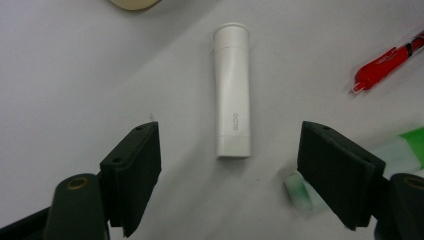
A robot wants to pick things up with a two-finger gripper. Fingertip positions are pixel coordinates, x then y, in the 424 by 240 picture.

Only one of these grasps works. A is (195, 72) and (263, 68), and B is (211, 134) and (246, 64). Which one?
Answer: A

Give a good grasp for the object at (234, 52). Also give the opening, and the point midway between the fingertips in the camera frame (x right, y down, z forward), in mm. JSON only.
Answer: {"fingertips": [[197, 93], [261, 98]], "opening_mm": 44, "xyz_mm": [12, -17, 150]}

